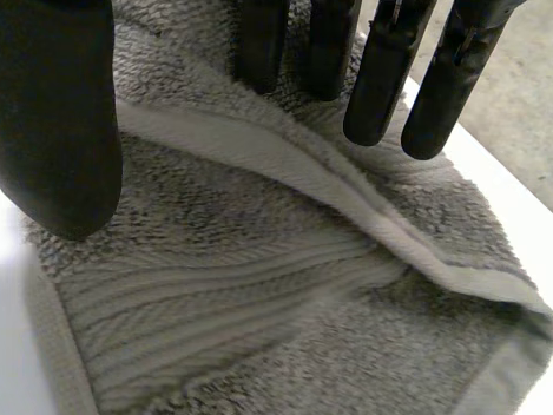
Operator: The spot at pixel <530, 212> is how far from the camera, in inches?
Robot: 18.5 inches
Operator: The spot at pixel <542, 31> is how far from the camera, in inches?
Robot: 18.6 inches
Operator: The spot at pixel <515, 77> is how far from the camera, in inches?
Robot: 19.5 inches
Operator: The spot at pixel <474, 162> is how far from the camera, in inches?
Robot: 18.7 inches
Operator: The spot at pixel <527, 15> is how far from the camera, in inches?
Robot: 18.7 inches
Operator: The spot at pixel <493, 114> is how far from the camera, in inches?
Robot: 20.4 inches
